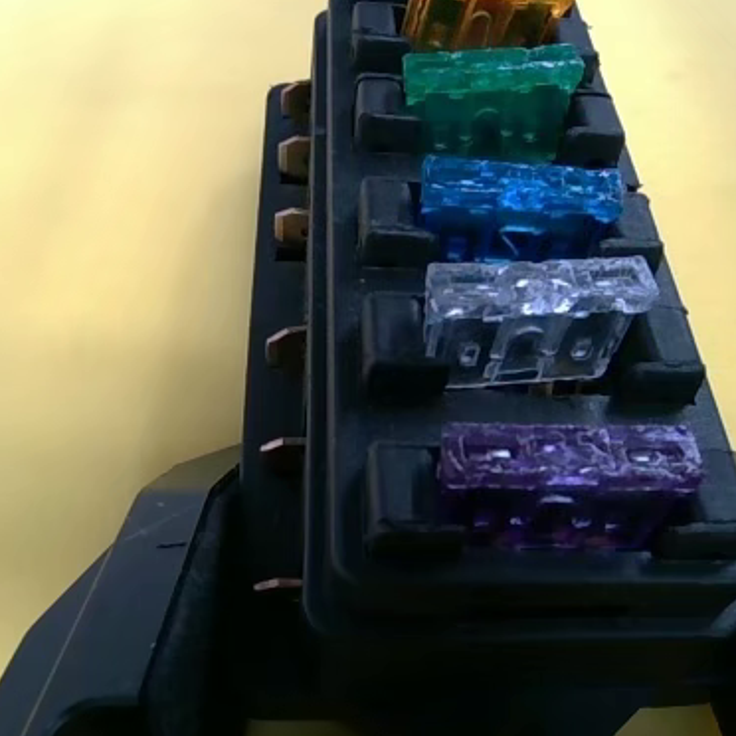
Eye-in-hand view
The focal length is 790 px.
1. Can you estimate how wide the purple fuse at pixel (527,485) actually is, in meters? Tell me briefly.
It's about 0.010 m across.
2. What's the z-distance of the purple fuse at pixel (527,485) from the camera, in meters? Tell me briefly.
Somewhere near 0.060 m.
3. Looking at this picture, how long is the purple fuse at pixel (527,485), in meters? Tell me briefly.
0.021 m, roughly.
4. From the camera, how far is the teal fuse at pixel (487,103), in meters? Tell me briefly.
Its depth is about 0.092 m.
